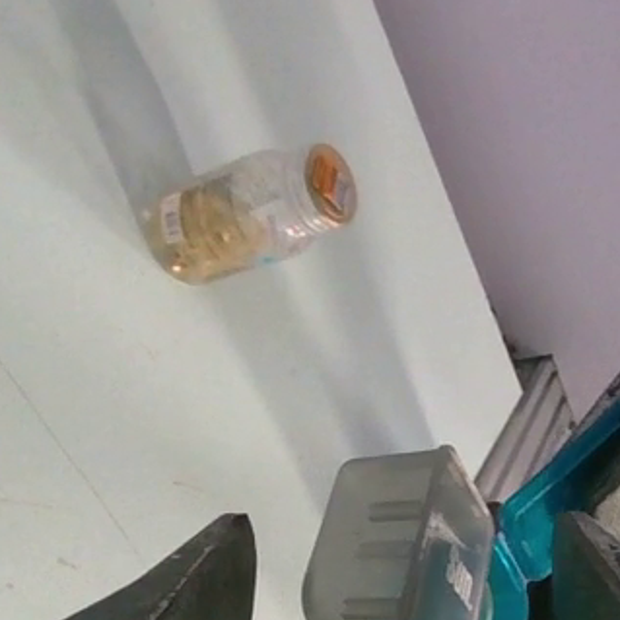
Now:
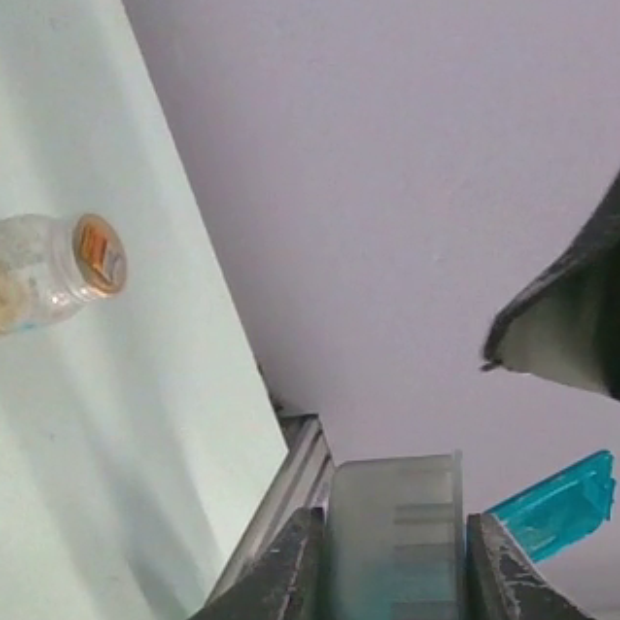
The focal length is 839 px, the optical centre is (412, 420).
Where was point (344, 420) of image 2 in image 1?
[581, 360]
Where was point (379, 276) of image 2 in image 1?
[616, 207]
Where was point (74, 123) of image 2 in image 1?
[308, 67]
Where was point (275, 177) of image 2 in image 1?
[504, 110]
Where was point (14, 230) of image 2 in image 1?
[252, 168]
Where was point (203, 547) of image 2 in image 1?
hidden
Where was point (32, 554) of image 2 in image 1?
[276, 483]
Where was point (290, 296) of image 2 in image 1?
[522, 233]
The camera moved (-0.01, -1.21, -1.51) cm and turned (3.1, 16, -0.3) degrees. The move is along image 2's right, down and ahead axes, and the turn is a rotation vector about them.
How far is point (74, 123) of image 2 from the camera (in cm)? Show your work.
Same point in image 1: (308, 67)
Lens distortion: small
Without the rotation = (308, 67) rotated by (-3.1, -16, 0.3) degrees = (62, 94)
Shift in y = 94 - 123 = -29 px
Pixels from centre = 94 - 420 = -326 px
Depth = (focal length * move down - pixels from centre * move ahead) / shift = (839 * (-1.21) - (-326) * (-1.51)) / (-29) = (-1015.19 - 492.26) / (-29) = -1507.45 / (-29) = 52.0 cm
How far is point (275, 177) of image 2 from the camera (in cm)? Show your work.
Same point in image 1: (504, 110)
Lens distortion: small
Without the rotation = (504, 110) rotated by (-3.1, -16, 0.3) degrees = (270, 158)
Shift in y = 158 - 177 = -19 px
Pixels from centre = 158 - 420 = -262 px
Depth = (focal length * move down - pixels from centre * move ahead) / shift = (839 * (-1.21) - (-262) * (-1.51)) / (-19) = (-1015.19 - 395.62) / (-19) = -1410.81 / (-19) = 74.3 cm
